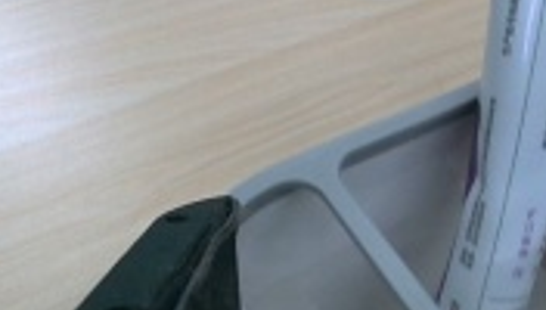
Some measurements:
[request] I'd like the distance from the camera to the point at (4, 243).
[reply] Looks like 29.5 cm.
[request] Is the point at (10, 91) nearer than 19 cm to the camera or not?
[reply] No
[request] Is the point at (153, 150) in front of the point at (429, 23), as seen from the camera?
[reply] Yes
